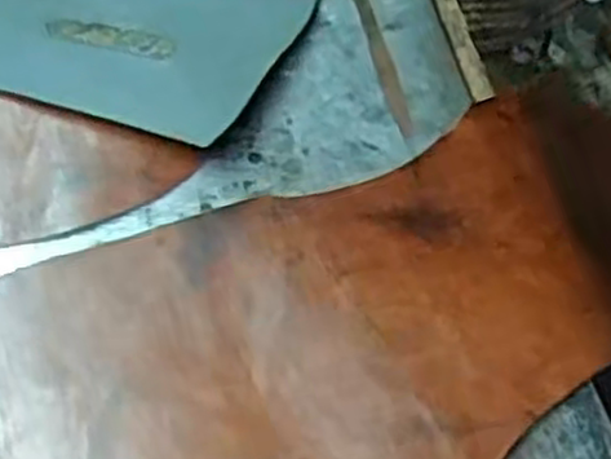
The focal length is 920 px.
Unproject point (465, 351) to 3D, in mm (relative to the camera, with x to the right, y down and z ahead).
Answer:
(85, 65, 490)

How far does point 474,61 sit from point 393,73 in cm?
6.1

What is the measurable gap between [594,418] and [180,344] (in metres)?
0.222

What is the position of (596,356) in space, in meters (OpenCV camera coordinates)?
(0.151, 0.066, 0.483)

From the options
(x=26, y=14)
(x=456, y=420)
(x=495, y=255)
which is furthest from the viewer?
(x=26, y=14)

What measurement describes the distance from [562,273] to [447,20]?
0.730 ft

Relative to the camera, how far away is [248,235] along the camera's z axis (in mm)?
545

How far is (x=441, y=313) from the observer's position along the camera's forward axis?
501mm

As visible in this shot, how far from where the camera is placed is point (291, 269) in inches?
20.75

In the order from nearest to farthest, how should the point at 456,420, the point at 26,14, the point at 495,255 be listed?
the point at 456,420
the point at 495,255
the point at 26,14

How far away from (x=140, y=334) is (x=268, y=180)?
0.429 feet

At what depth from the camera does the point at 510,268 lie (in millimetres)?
515

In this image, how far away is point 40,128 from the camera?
59.9cm

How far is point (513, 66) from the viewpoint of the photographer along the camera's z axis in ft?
6.305

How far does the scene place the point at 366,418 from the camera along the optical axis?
474mm

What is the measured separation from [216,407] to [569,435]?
181mm

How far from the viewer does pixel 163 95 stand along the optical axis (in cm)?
60.1

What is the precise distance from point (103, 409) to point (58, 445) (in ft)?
0.097

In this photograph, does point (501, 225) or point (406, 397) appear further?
point (501, 225)

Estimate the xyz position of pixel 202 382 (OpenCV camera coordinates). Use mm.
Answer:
(-56, 82, 492)

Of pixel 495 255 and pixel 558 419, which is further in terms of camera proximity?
pixel 495 255

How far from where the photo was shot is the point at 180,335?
0.510 metres
